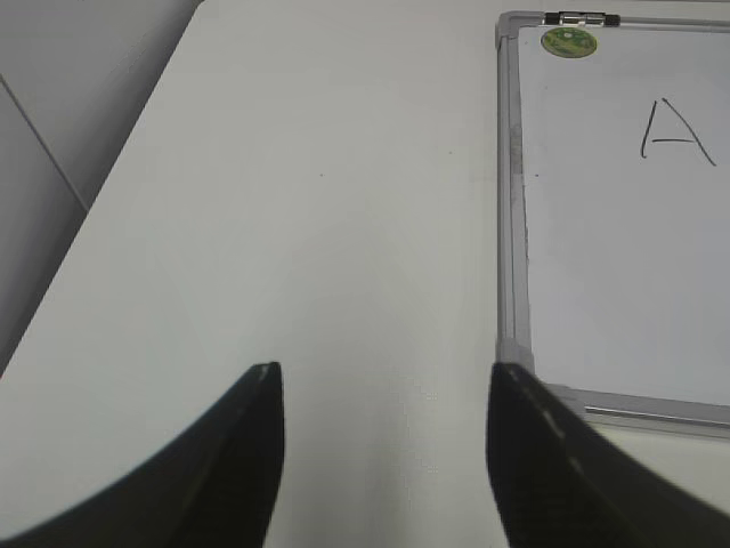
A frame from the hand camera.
Operator: Would you say the point at column 145, row 402 sits under 230 mm away from the camera? Return a boolean.
Robot: False
Operator: depth from camera for the point at column 41, row 162
Robot: 497 mm.
Operator: Check whether the board at column 616, row 228 lies at a greater depth than the point at column 146, row 397. Return a boolean.
Robot: True
